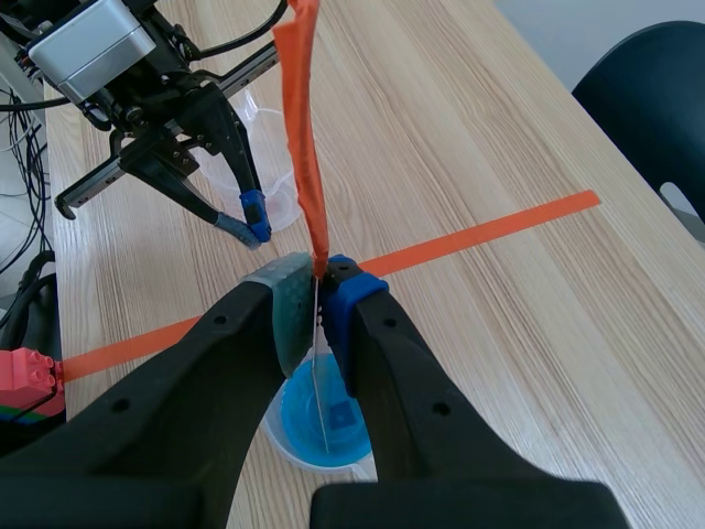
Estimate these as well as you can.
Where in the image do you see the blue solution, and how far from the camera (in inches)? (303, 423), 13 in
